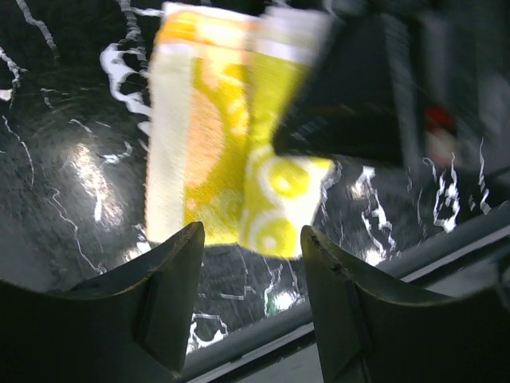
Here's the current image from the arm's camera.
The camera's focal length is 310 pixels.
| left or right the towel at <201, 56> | left |
